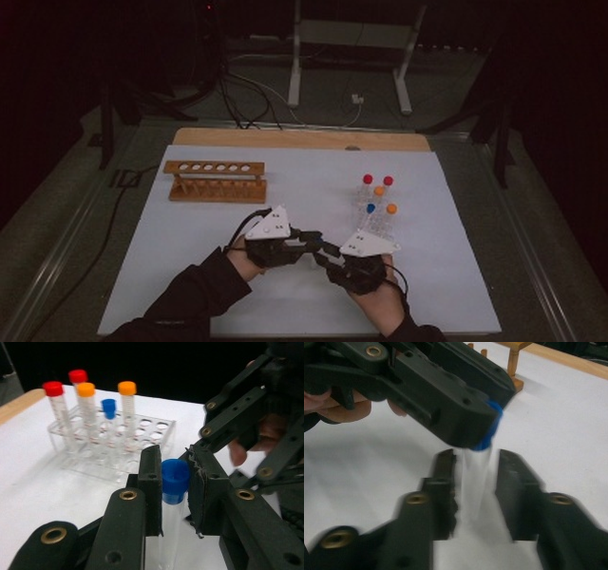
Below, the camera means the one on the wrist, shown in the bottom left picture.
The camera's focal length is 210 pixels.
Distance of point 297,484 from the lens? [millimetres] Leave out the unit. 97
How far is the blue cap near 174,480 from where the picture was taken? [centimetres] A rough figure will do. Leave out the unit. 9
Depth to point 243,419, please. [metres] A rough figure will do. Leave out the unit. 0.14
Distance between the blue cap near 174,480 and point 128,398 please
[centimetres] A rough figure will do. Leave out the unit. 20
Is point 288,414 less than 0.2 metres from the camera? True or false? true
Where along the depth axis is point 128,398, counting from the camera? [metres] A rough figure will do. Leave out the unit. 0.26
